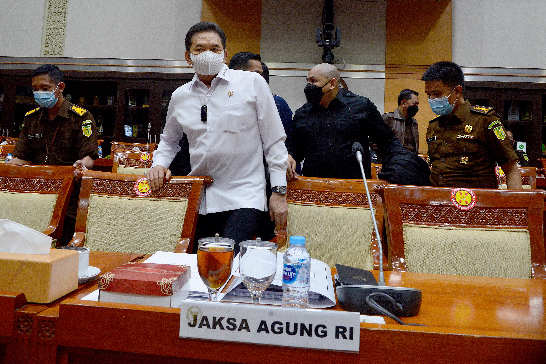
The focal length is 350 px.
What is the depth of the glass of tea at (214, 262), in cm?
75.3
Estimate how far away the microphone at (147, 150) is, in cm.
260.0
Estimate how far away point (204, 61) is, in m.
1.452
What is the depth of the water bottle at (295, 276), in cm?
75.8
